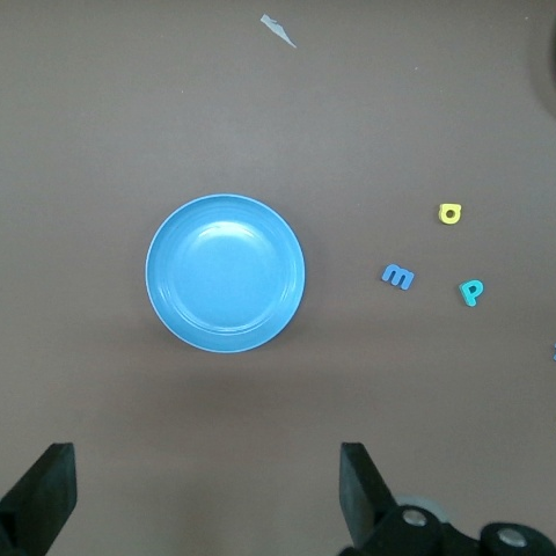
how far r the fingers from the blue plate at (225, 260)
Tell me briefly. Roughly 41.6cm.
